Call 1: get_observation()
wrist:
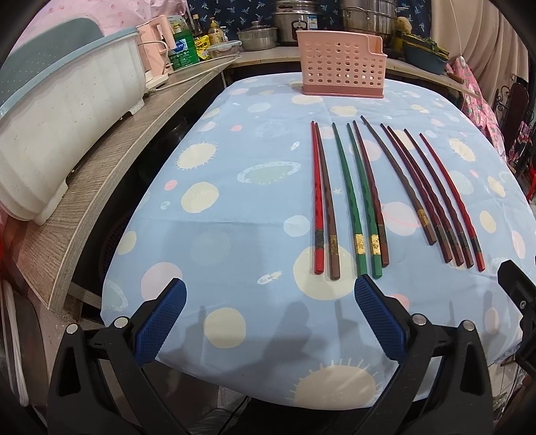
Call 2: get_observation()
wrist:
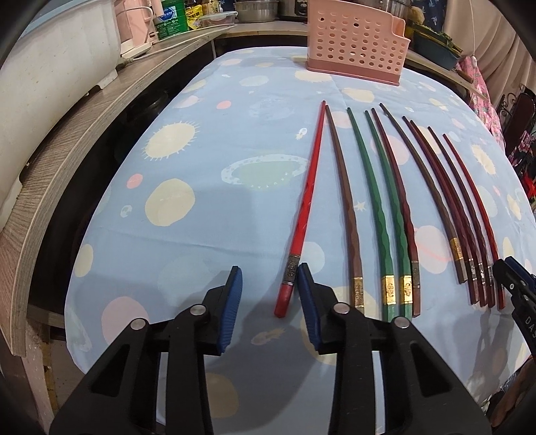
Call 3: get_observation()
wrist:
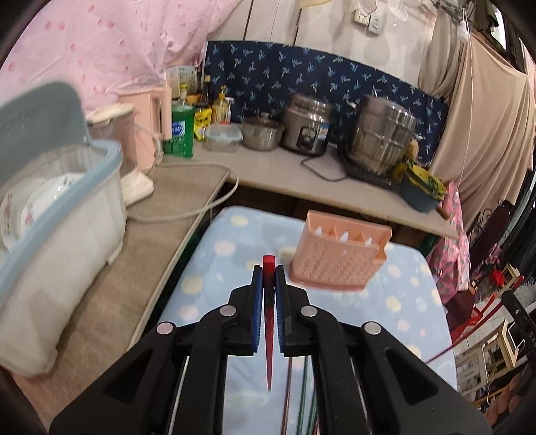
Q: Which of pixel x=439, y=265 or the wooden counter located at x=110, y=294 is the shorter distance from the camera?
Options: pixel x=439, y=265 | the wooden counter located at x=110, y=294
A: the wooden counter located at x=110, y=294
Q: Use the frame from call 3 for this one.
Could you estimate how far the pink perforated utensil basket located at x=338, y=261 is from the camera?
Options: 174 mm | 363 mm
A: 363 mm
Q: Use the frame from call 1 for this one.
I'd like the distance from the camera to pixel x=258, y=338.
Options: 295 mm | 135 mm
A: 135 mm
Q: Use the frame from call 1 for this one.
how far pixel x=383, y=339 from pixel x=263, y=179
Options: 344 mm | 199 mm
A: 199 mm
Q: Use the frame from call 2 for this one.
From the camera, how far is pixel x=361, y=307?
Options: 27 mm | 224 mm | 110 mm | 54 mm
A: 110 mm
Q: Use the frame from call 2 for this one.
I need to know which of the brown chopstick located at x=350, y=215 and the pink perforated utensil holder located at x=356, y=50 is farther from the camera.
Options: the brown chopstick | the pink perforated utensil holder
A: the pink perforated utensil holder
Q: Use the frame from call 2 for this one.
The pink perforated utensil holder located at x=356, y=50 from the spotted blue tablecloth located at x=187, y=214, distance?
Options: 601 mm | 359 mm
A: 359 mm
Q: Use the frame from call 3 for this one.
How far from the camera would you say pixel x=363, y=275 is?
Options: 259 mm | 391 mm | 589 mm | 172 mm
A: 391 mm
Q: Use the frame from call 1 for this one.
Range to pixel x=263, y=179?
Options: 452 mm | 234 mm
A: 234 mm
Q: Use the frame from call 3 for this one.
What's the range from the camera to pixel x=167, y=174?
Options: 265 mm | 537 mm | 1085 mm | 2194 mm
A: 537 mm
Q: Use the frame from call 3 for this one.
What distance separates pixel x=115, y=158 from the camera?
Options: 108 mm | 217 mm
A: 217 mm
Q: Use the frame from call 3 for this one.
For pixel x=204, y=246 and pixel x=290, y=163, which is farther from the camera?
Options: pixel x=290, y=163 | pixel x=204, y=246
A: pixel x=290, y=163
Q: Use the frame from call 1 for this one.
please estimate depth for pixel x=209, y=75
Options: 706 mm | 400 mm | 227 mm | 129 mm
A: 400 mm
